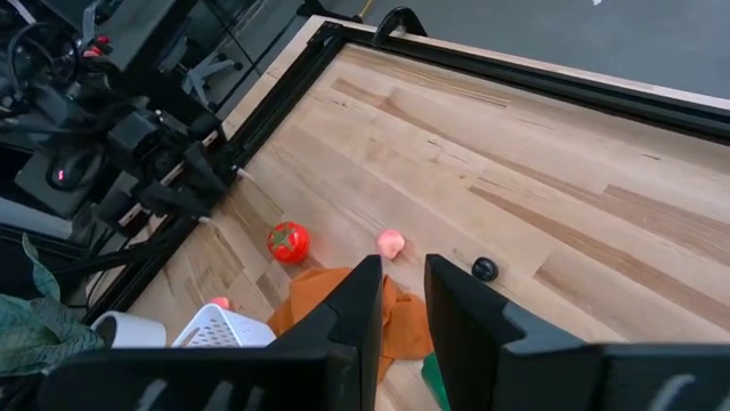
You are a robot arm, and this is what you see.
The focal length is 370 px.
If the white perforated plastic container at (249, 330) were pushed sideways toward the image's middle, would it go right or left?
right

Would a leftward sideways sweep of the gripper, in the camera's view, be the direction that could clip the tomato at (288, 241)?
yes

